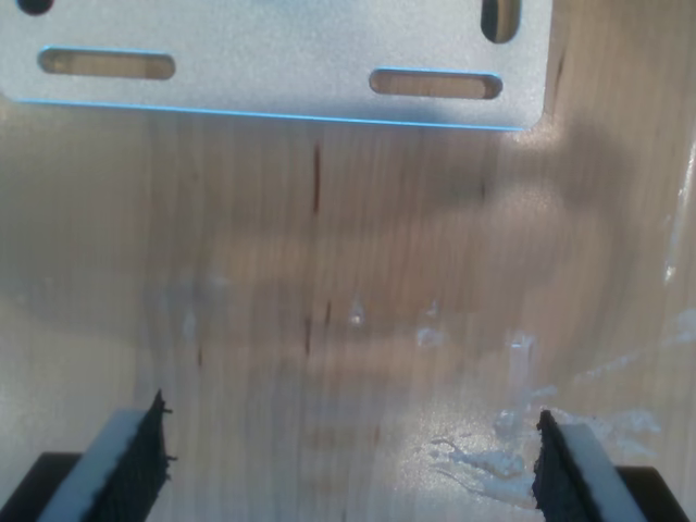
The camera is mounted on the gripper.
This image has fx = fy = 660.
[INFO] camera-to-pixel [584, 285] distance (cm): 17.3
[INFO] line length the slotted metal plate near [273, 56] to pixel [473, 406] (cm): 10.3
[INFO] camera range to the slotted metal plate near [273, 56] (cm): 15.5
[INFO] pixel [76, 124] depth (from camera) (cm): 15.9
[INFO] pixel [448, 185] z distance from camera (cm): 16.6
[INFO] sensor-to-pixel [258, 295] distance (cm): 17.0
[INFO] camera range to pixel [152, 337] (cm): 17.1
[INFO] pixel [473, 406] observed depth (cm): 17.8
